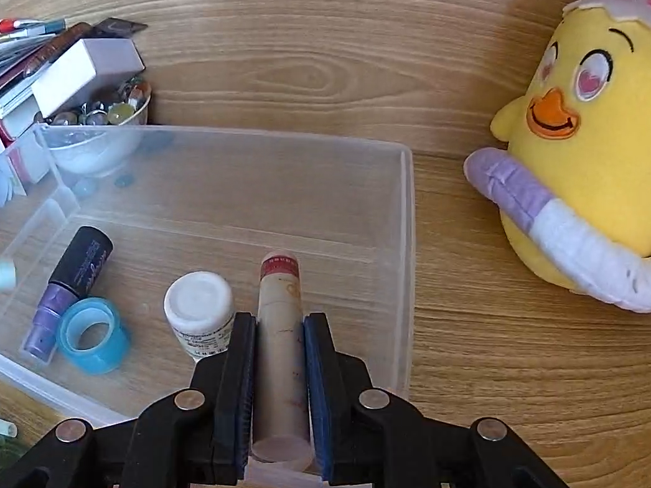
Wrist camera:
the white cap at (x=197, y=300) is the destination; in depth from the camera, the beige tube goes farther
The vertical direction in the picture that takes the white cap at (x=197, y=300) to the beige tube is down.
For horizontal centring in the image, the white cap at (x=197, y=300) has to move to the right.
